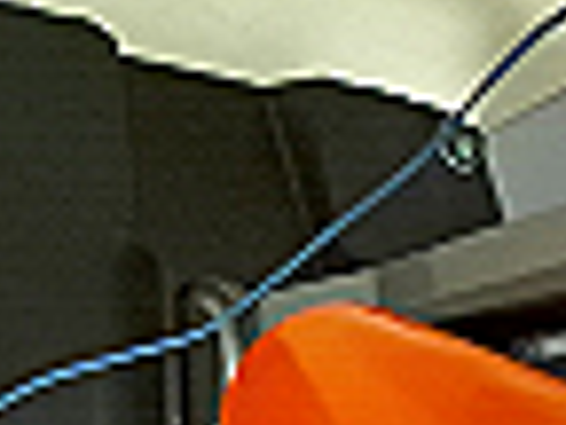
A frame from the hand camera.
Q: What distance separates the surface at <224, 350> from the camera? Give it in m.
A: 0.398 m
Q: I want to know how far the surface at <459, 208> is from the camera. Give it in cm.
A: 74.2 cm
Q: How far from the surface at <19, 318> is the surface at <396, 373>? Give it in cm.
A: 34.1 cm
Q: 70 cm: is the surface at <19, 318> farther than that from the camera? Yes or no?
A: No
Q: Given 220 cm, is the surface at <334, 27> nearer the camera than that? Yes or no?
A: Yes
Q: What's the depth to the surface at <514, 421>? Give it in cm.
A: 10.9 cm
